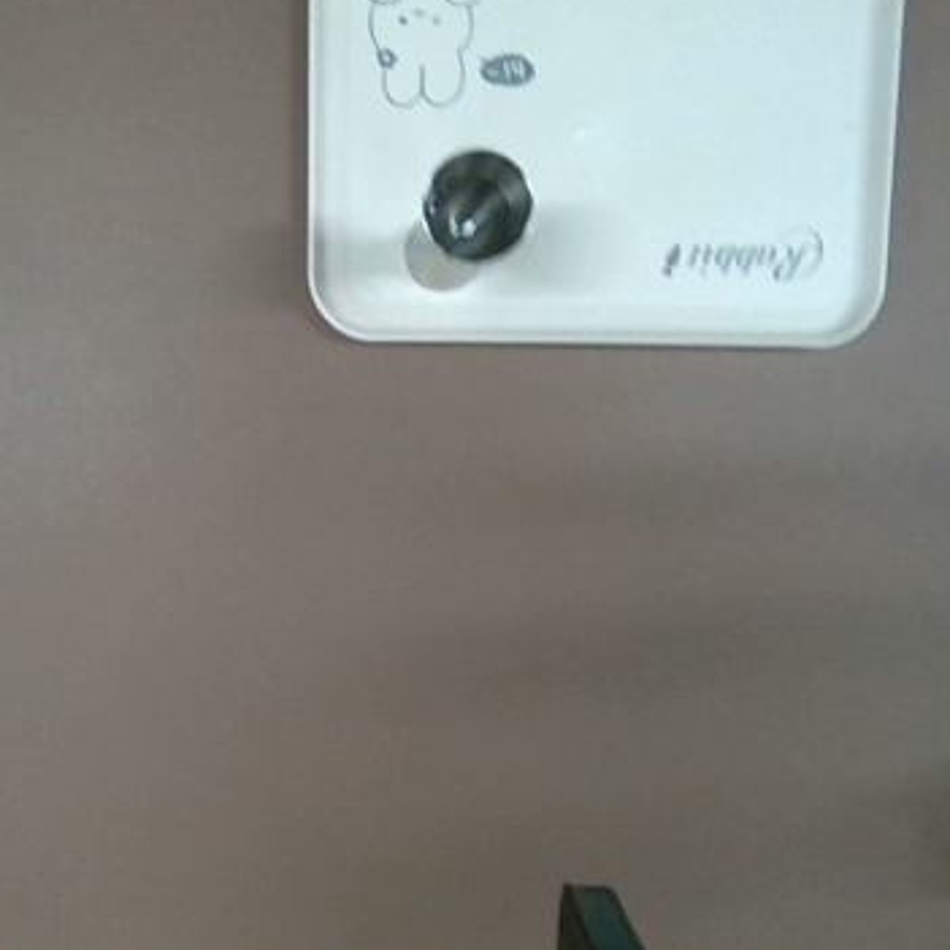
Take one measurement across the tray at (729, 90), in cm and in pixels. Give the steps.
Physical span ≈ 31.1 cm
Opposite edges: (310, 118), (894, 126)
Span in the image = √((894 − 310)² + (126 − 118)²) = 584 px
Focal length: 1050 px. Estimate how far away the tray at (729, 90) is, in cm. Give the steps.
Depth = focal length × physical span / span in the image = 1050 × 31.1 / 584 = 55.9 cm
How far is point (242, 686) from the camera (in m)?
0.580
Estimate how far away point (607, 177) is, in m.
0.553
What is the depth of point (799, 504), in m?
0.580
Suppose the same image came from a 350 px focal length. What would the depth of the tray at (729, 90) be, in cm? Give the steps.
Depth = focal length × physical span / span in the image = 350 × 31.1 / 584 = 18.6 cm
